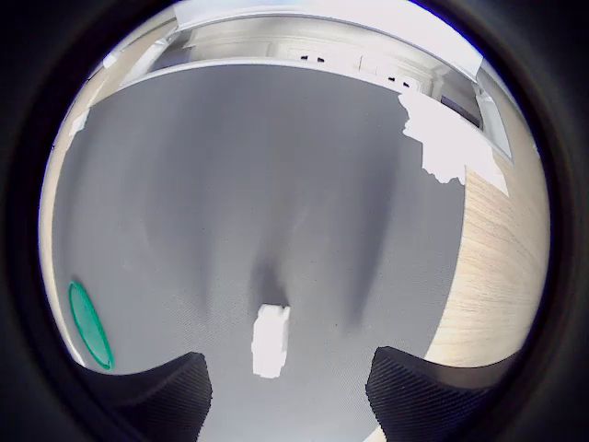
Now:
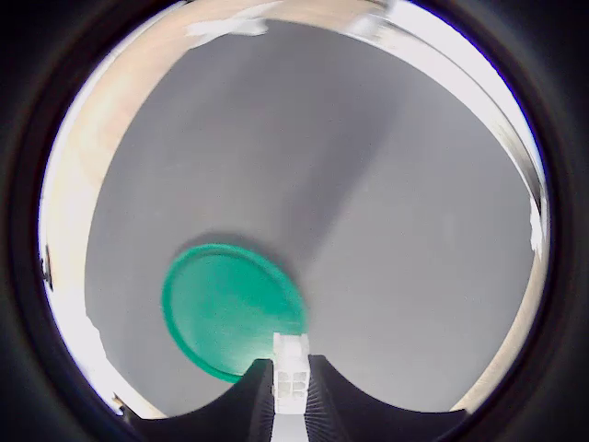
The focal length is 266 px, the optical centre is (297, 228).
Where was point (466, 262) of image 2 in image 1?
[168, 265]
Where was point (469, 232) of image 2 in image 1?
[162, 226]
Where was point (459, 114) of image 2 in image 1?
[168, 91]
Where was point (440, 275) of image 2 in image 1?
[143, 285]
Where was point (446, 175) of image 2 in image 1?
[133, 177]
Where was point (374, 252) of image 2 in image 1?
[102, 272]
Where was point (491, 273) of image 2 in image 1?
[234, 270]
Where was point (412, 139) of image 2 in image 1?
[112, 165]
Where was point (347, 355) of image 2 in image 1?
[127, 355]
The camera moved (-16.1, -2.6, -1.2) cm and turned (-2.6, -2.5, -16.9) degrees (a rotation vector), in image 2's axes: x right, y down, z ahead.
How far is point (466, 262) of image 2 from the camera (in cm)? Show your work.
Same point in image 1: (168, 265)
Lens distortion: too large to triangulate
Depth ≈ 12.2 cm
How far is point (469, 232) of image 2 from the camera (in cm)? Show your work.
Same point in image 1: (162, 226)
Lens distortion: too large to triangulate
Depth ≈ 12.2 cm
